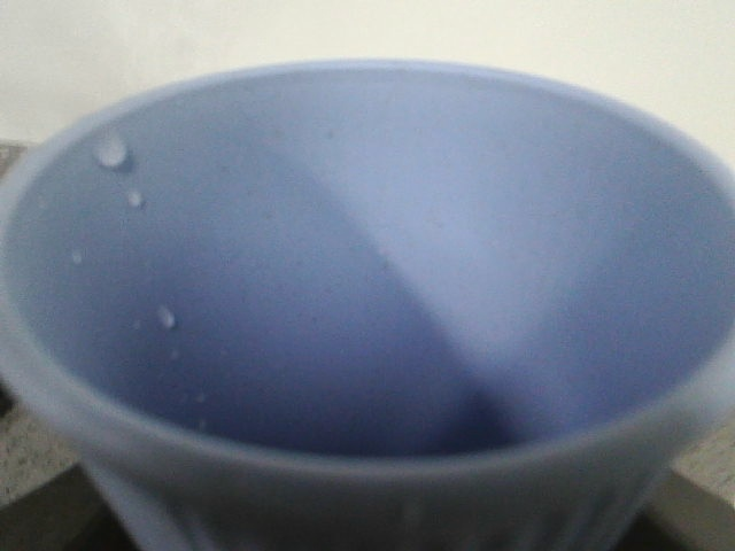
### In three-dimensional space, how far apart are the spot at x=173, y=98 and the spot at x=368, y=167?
39mm

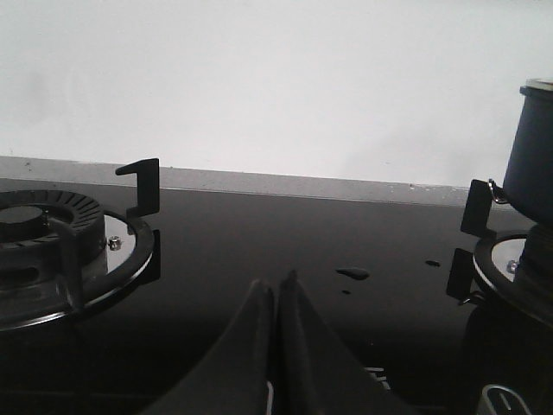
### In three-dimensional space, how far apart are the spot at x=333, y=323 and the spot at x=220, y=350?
211mm

